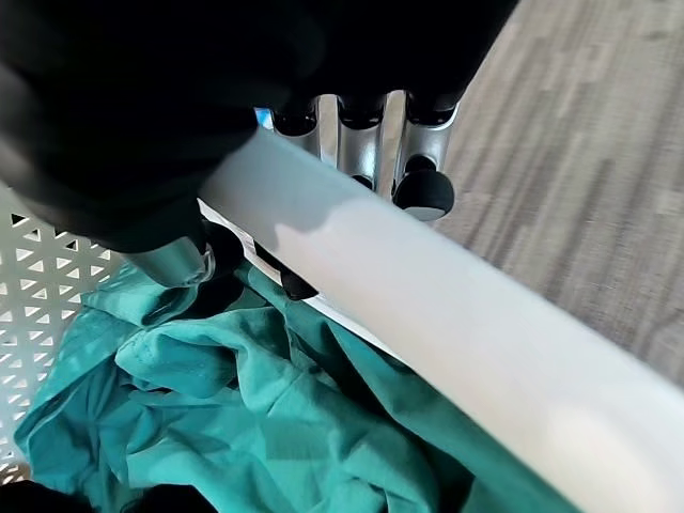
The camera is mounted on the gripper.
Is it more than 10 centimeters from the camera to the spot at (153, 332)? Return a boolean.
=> True
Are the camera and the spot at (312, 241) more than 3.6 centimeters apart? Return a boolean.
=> True
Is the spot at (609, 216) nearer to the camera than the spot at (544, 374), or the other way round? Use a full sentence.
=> Between the spot at (544, 374) and the spot at (609, 216), the one that comes first in depth is the spot at (544, 374).
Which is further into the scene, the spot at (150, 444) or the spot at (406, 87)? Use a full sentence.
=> For the spot at (150, 444) versus the spot at (406, 87), the deeper object is the spot at (150, 444).
